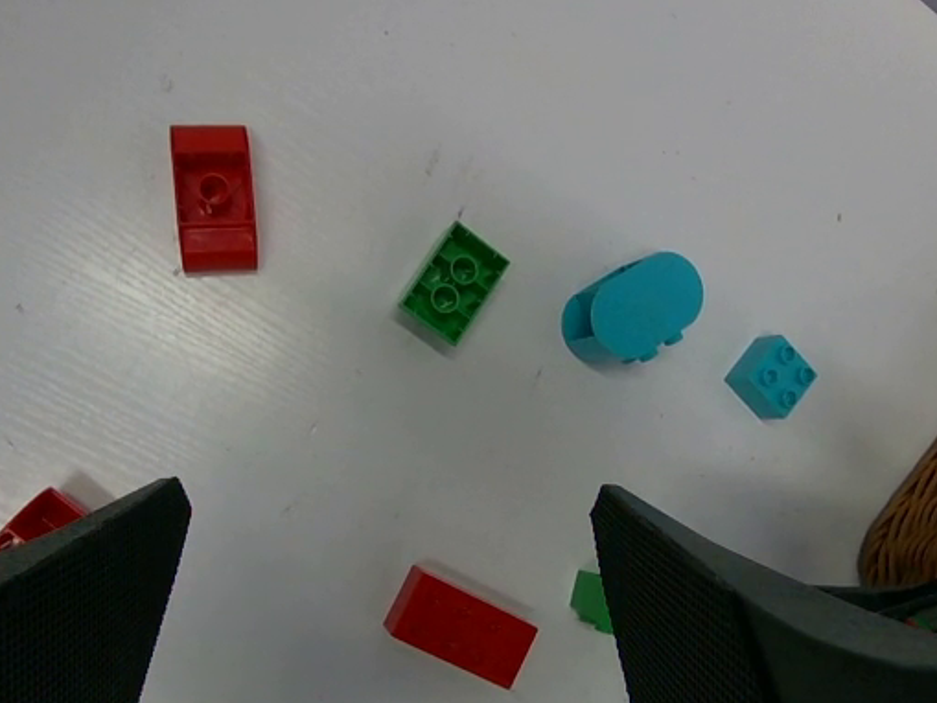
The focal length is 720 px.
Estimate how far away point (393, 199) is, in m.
0.334
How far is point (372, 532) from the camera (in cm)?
33.1
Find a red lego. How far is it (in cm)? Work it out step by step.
Location: (459, 628)
Edges: (398, 598), (521, 660)
Size in pixels = √((521 − 398)² + (660 − 598)²) = 138 px
Physical size ≈ 6.5 cm
Depth = focal length × physical size ÷ size in pixels = 720 × 6.5 ÷ 138 = 33.9 cm
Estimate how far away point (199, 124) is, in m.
0.313
